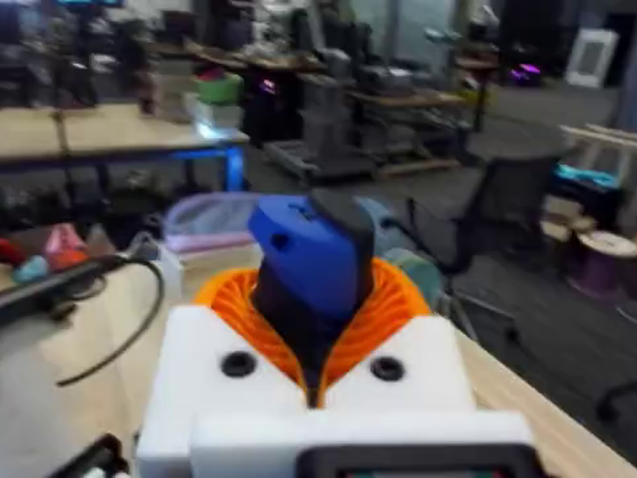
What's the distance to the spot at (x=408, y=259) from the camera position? 33 in
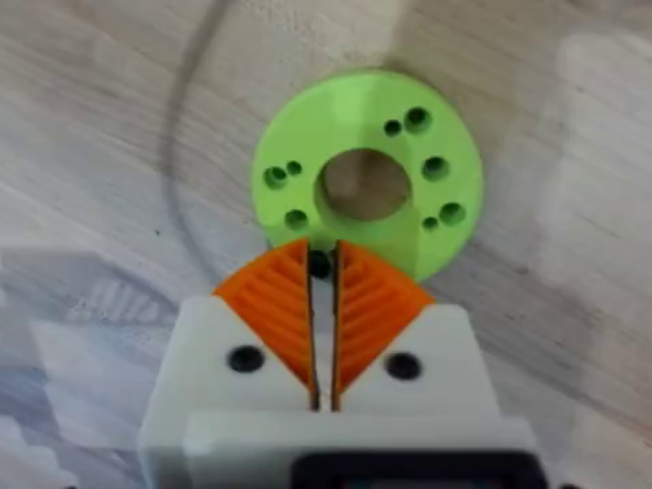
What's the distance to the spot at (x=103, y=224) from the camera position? 9 in
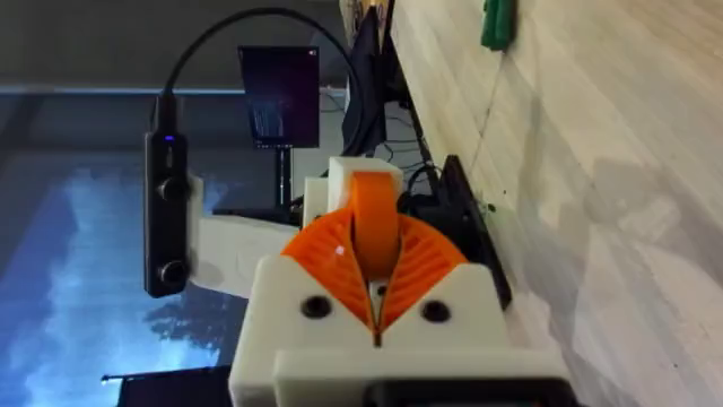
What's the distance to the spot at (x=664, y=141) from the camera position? 9 in
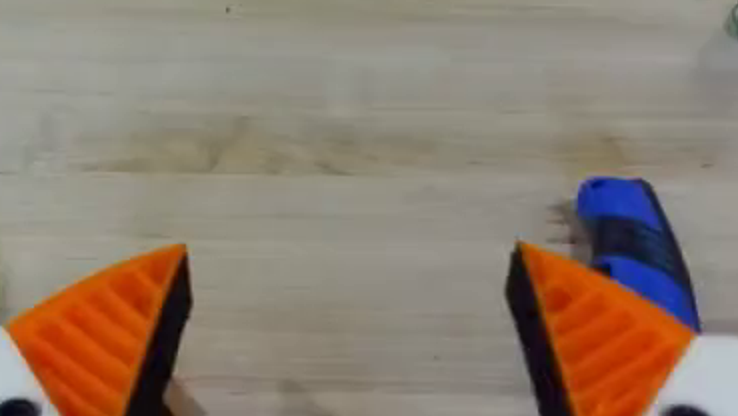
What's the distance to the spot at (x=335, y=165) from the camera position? 18 in
